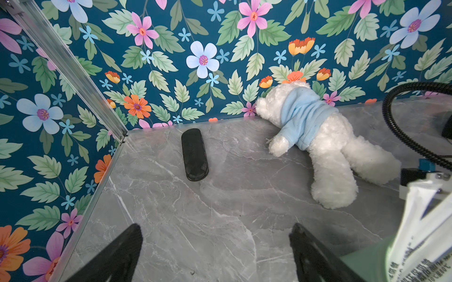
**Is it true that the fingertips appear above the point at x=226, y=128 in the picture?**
No.

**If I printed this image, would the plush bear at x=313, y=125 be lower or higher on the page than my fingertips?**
Higher.

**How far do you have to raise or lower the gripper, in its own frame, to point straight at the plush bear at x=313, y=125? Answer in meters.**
Down: 0.034 meters.

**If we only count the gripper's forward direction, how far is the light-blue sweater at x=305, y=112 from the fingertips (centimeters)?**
27.7 centimeters.

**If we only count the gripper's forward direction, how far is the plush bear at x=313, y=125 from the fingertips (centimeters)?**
24.9 centimeters.

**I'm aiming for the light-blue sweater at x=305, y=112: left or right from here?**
Right.

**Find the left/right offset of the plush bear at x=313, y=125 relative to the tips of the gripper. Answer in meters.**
Right: 0.200 meters.

